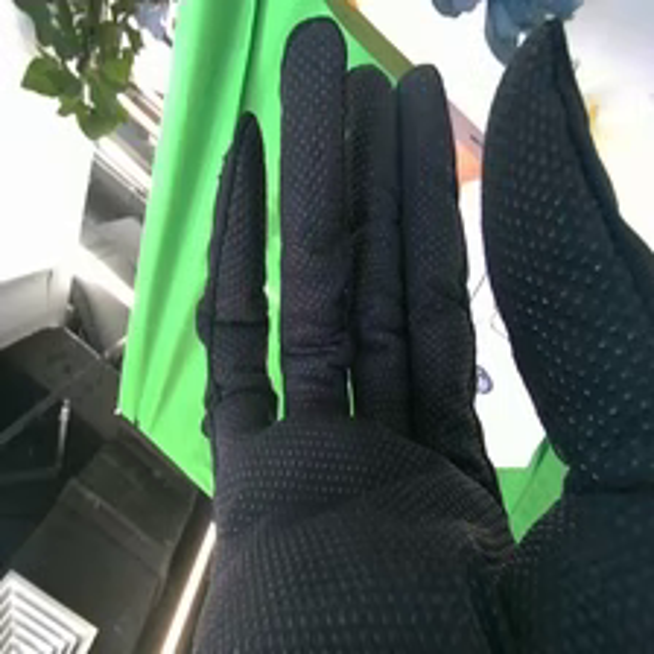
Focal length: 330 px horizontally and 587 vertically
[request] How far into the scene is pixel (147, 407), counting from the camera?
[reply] approx. 1.30 m
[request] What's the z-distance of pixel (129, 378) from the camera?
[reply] approx. 1.27 m
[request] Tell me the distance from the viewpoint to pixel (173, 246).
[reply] approx. 1.20 m
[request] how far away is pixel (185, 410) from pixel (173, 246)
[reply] approx. 0.37 m
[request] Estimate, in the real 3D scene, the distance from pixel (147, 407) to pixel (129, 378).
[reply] approx. 0.09 m
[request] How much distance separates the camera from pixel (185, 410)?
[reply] approx. 1.31 m
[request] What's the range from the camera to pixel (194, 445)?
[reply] approx. 1.34 m
